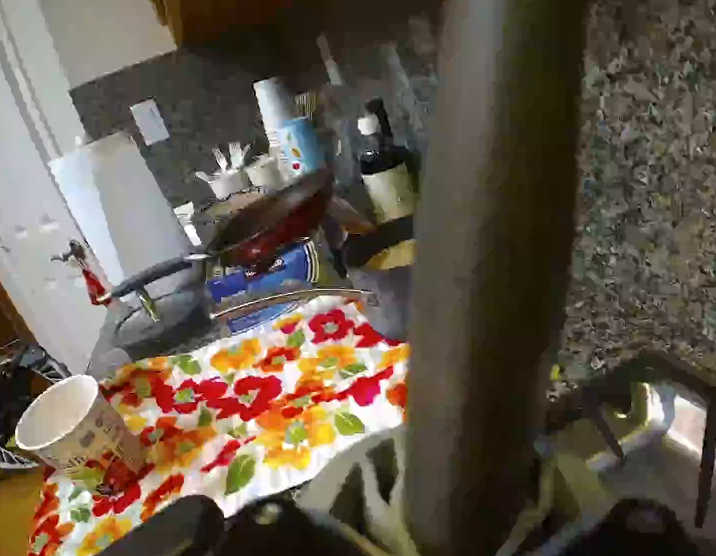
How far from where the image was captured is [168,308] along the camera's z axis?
78.3 centimetres

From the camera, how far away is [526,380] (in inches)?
2.53

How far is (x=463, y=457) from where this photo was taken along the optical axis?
0.219 feet

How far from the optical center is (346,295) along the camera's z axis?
54.1cm

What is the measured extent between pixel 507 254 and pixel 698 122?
0.331 m

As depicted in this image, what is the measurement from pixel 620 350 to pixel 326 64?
3.054ft

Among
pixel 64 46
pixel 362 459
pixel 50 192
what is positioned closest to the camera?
pixel 362 459

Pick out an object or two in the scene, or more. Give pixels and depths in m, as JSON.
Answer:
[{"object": "shaft", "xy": [487, 223], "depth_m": 0.060}]

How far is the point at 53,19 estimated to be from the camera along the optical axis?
4.172 ft

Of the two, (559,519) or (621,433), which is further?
(621,433)

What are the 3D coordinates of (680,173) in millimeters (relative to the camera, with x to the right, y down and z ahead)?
(238, -80, 324)

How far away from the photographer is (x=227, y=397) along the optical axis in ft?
1.825

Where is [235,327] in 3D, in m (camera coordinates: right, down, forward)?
(-0.161, 0.064, 0.664)

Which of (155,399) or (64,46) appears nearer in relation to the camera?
(155,399)

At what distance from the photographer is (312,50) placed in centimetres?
114.2

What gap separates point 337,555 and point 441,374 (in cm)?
3.3

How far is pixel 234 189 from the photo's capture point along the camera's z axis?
4.352 feet

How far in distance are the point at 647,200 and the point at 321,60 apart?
0.928 meters
